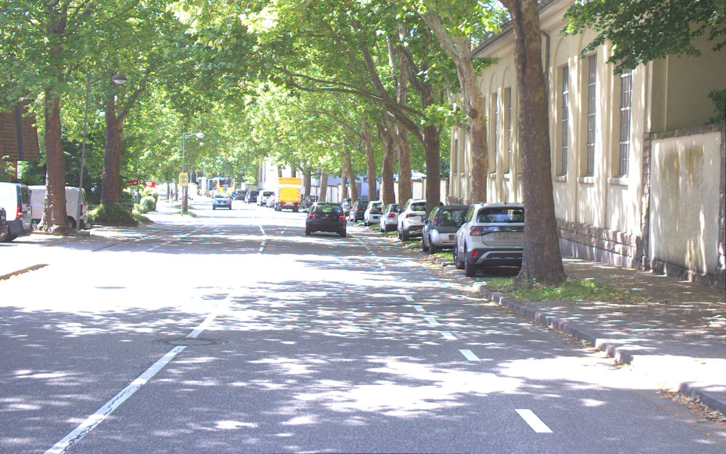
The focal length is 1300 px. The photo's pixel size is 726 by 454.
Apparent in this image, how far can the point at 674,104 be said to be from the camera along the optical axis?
28.1m

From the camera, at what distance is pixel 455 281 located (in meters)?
25.6

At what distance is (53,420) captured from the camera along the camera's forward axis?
29.0 ft

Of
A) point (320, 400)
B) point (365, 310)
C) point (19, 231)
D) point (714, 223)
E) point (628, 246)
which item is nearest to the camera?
point (320, 400)

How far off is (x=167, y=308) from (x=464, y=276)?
10.3 metres

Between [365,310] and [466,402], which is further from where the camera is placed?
[365,310]

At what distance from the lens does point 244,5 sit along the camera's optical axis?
3330cm

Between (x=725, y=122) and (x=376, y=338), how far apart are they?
1066 cm

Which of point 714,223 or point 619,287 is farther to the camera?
point 714,223

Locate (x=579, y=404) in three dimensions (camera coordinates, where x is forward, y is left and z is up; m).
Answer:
(9.98, -1.69, -1.39)

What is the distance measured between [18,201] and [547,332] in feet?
89.1

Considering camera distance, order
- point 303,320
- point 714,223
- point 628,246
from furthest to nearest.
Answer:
point 628,246
point 714,223
point 303,320

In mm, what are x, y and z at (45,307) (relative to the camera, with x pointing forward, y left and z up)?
(17805, 4333, -1164)

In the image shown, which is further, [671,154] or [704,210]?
[671,154]

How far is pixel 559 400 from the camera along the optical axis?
10125 millimetres

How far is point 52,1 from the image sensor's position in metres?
39.6

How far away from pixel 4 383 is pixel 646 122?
2111cm

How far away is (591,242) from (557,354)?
21808mm

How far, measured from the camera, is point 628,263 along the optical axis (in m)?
30.2

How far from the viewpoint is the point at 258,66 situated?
42.3 metres

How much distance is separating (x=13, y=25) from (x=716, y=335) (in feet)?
102

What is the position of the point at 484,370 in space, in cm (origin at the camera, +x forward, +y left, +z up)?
(1185, -114, -135)

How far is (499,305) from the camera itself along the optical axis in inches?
773
